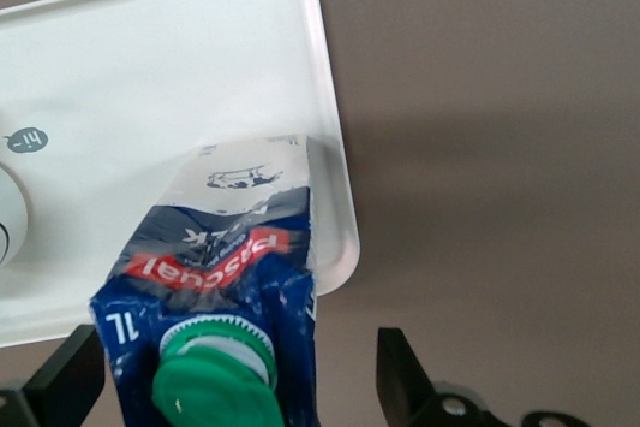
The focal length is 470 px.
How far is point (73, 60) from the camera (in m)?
0.291
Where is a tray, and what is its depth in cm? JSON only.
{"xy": [87, 90], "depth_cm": 29.5}
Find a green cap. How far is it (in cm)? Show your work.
Position in the image: (215, 378)
Edges: (153, 393), (275, 375)
Span in pixels = √((275 − 153)² + (393 − 375)²) = 123 px
True span ≈ 3.1 cm
Depth = focal length × true span / span in pixels = 470 × 3.1 / 123 = 11.8 cm
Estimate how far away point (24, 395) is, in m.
0.113
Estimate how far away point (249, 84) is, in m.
0.291
